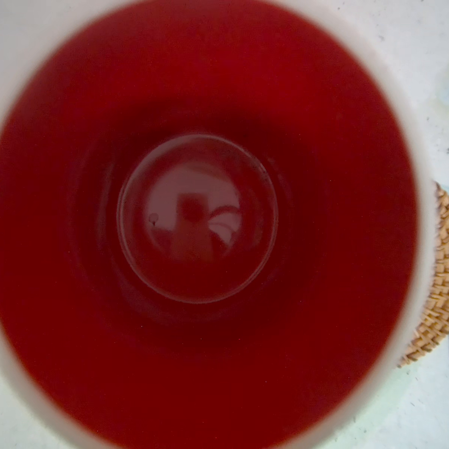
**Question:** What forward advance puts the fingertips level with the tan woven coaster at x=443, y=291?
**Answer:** roughly 4.7 centimeters

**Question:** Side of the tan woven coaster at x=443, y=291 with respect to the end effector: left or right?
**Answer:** right

